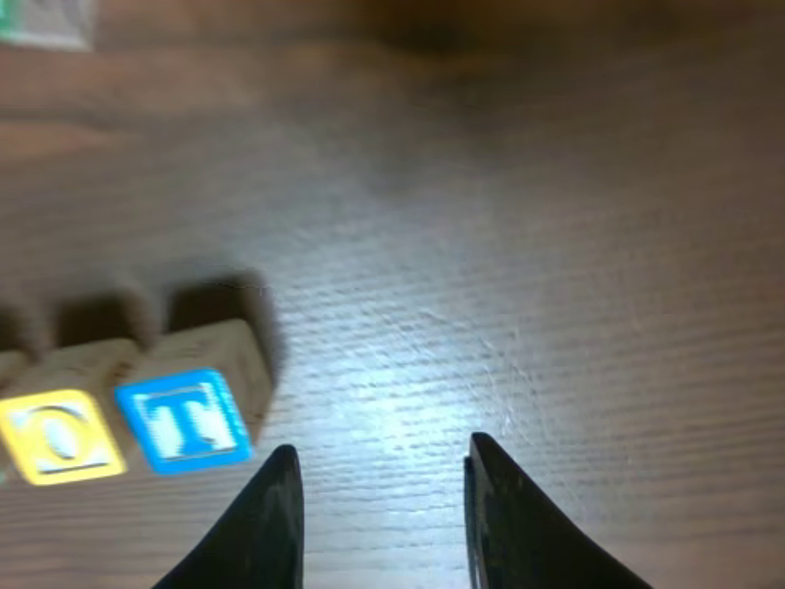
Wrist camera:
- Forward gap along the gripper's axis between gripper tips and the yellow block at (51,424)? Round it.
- 2 in
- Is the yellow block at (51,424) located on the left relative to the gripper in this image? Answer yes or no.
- Yes
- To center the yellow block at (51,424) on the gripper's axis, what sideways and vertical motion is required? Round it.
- 3 in to the left and 1 in down
